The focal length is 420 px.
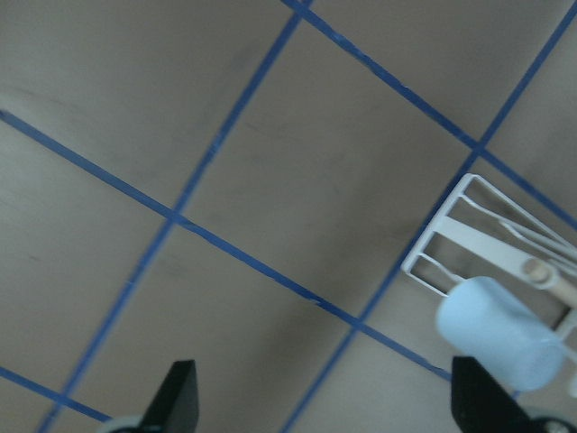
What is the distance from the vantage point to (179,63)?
40.3 cm

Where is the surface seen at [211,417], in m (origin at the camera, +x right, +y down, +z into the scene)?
(-0.091, 0.231, 0.482)

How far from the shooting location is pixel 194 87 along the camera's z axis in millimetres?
409

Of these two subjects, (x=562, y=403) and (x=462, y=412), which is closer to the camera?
(x=462, y=412)

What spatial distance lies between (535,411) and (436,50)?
1.526 ft

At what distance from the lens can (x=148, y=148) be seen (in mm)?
415

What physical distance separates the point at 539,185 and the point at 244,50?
0.356 metres

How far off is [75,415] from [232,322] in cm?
20.2

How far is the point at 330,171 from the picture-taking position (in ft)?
1.452

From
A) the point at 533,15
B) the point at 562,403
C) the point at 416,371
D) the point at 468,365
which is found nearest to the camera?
the point at 468,365

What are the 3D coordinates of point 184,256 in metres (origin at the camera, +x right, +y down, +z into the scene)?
(-0.111, 0.042, 0.441)

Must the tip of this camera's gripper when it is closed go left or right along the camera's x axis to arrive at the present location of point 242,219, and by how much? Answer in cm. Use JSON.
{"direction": "left", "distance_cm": 6.3}

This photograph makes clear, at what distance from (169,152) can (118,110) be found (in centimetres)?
6.1

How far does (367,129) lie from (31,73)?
329 millimetres

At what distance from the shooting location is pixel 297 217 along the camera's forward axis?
44.8cm

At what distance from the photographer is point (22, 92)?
391 mm

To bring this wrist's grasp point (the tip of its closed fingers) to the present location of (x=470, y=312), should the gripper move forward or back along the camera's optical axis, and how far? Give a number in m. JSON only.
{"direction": "forward", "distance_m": 0.161}

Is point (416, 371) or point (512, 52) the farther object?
point (416, 371)

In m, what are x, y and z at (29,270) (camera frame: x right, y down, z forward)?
(-0.265, 0.054, 0.424)

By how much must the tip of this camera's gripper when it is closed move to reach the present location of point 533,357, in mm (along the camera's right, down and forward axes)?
(153, 38, 123)

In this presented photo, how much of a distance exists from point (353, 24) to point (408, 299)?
30.3 centimetres

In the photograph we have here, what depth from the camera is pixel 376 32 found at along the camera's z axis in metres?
0.420

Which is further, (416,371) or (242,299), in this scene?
(416,371)

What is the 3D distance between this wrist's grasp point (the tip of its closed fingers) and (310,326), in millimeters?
322

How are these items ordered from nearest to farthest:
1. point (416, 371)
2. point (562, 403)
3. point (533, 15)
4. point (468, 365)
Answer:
point (468, 365) → point (533, 15) → point (416, 371) → point (562, 403)

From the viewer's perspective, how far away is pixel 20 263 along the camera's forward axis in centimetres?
42.2

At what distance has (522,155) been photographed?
0.465 metres
